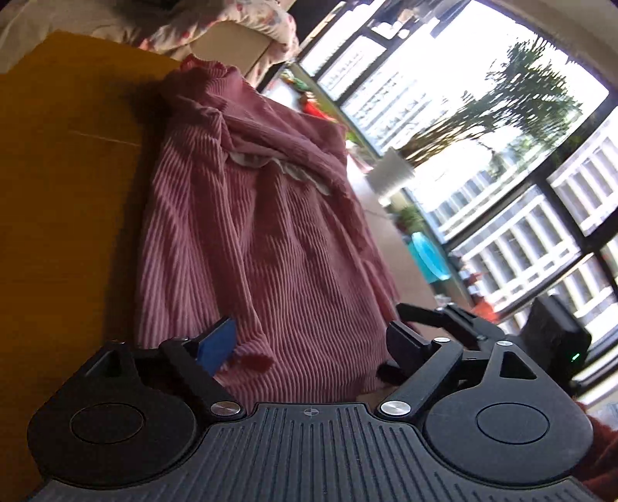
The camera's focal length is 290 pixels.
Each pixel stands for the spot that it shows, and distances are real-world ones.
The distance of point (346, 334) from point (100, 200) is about 0.195 m.
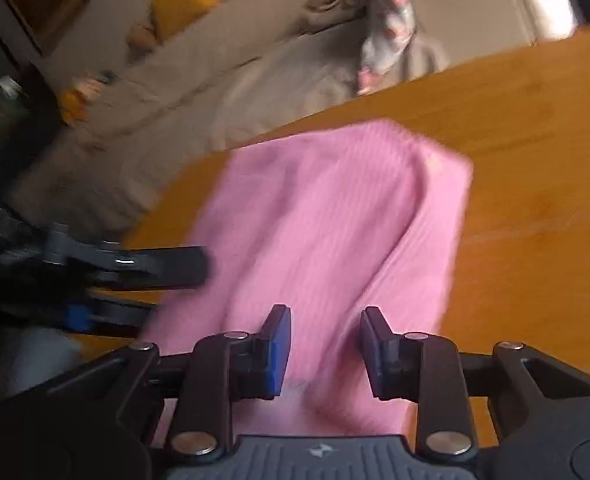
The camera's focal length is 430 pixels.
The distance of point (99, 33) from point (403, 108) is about 2.324 m.
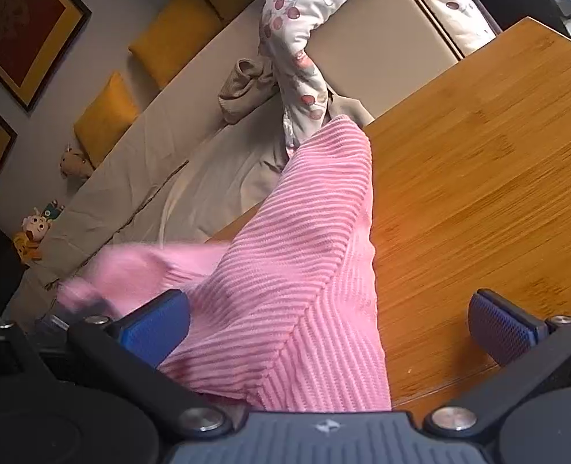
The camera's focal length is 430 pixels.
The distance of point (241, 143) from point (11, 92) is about 1.658 m.
